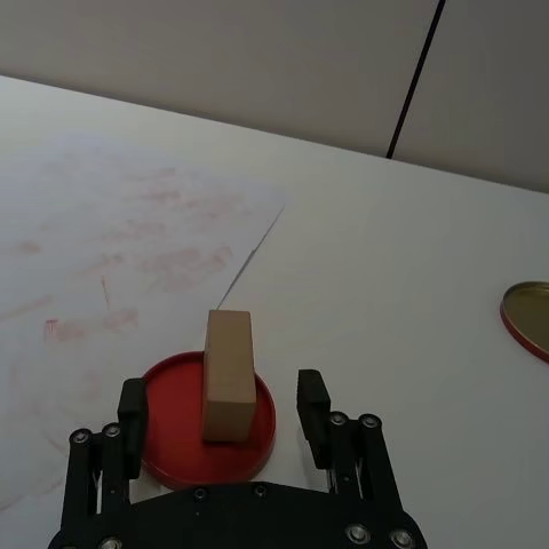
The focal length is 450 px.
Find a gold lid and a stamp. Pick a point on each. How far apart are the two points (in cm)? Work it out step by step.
Gold lid: pixel (542, 323), depth ≈ 25.8 cm
Stamp: pixel (228, 373), depth ≈ 18.0 cm
Offset in the image plane ≈ 18.6 cm
Depth offset = 25.8 - 18.0 = 7.8 cm
Straight-line distance = √(offset in the image plane² + depth offset²) = √(18.6² + 7.8²) = 20.2 cm
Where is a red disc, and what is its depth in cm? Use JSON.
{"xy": [168, 440], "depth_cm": 19.8}
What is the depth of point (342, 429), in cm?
14.9
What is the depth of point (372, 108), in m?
0.369
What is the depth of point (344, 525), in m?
0.101
